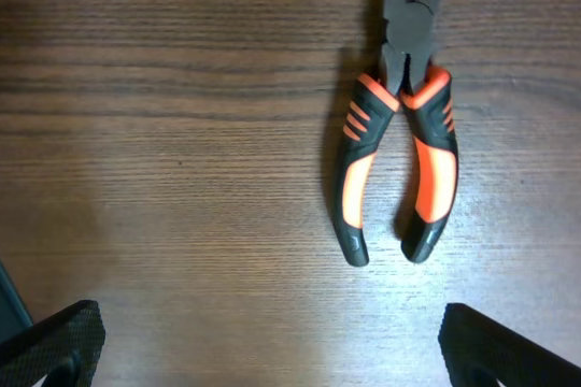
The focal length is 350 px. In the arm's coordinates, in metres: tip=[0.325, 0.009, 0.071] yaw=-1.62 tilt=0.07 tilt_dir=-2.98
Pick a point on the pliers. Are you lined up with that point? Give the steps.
Pliers: pixel (409, 84)
Spot straight below the gripper: (269, 183)
Offset right in the picture ≈ 0.052 m
Offset up in the picture ≈ 0.049 m
Picture right, in the arm's axes = (cos(yaw), sin(yaw)) = (cos(-1.62), sin(-1.62)) = (-0.049, -0.999)
Picture up, in the arm's axes = (-sin(yaw), cos(yaw)) = (0.999, -0.049)
Move = offset right · picture right + offset up · picture up = 0.052 · (-0.049, -0.999) + 0.049 · (0.999, -0.049) = (0.046, -0.054) m
Goal = tip + move = (0.325, 0.009) + (0.046, -0.054) = (0.371, -0.045) m
Distance to move = √(0.046² + (-0.054)²) = 0.071 m
Lined up (within 0.02 m)? 0.071 ≥ 0.02, so no
